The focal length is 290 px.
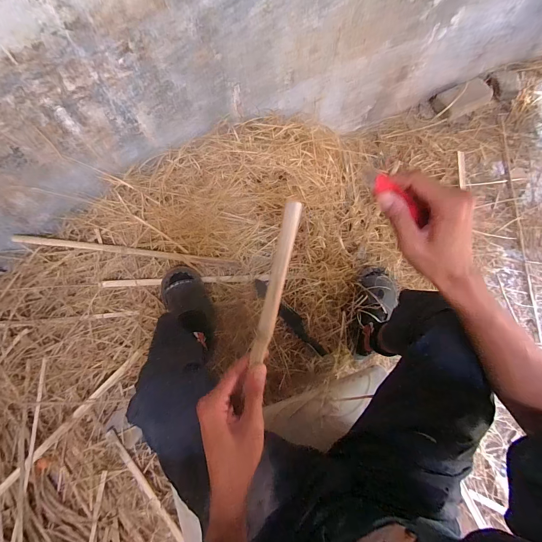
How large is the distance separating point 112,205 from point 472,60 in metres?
1.38

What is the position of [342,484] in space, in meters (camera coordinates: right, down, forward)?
(0.121, 0.364, 0.503)

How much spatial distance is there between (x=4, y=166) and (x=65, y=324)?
1.470ft

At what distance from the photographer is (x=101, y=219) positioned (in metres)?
0.90

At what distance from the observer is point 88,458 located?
824 mm

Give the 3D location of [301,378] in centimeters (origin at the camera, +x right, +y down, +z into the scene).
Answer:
(8.7, 30.5, 83.3)

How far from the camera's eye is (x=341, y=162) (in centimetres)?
95.2

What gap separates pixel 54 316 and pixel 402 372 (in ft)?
3.17

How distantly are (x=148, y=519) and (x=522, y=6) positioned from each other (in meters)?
1.90

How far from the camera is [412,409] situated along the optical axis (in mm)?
514

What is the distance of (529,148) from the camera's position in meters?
1.11

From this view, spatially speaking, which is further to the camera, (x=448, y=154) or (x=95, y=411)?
(x=448, y=154)

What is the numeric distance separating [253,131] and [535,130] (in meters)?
1.12

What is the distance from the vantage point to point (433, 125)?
1.13 m

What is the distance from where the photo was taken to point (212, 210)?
2.892ft

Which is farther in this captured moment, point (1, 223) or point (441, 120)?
point (441, 120)

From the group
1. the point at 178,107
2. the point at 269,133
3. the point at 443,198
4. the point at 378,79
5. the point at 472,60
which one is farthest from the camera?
the point at 472,60

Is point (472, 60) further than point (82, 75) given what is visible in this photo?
Yes

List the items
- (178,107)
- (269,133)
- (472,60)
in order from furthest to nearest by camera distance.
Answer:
1. (472,60)
2. (269,133)
3. (178,107)

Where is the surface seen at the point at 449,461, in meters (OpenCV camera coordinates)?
(0.273, 0.292, 0.451)

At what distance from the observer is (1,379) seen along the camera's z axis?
2.702 feet

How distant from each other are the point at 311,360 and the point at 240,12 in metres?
0.86

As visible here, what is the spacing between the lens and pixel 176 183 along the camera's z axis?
2.893ft
